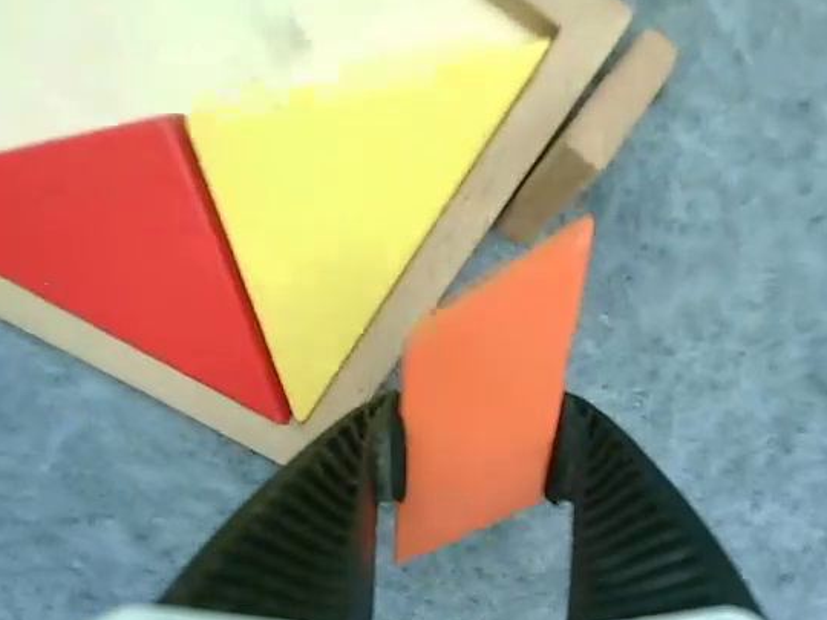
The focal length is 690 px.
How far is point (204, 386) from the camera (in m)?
0.149
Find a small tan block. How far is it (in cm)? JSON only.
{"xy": [593, 130], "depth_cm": 11.8}
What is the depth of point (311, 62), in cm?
12.9
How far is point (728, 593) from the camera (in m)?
0.081
